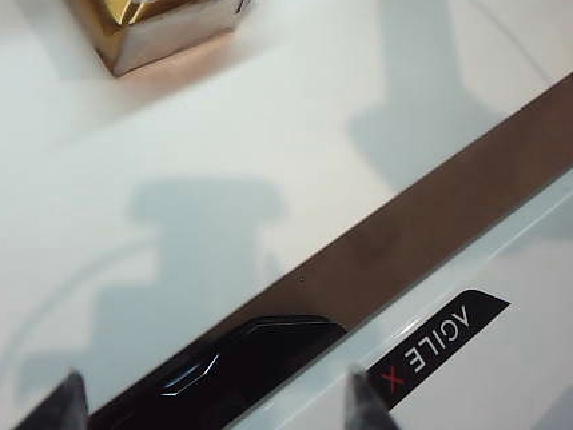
- Compared with the left side of the image, does the right side show more or less of the logo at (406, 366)?
(a) less
(b) more
- b
- To tap the logo on the edge farthest from the gripper, which edge should the gripper aim for, right or left as seen by the camera?
(a) right
(b) left
- a
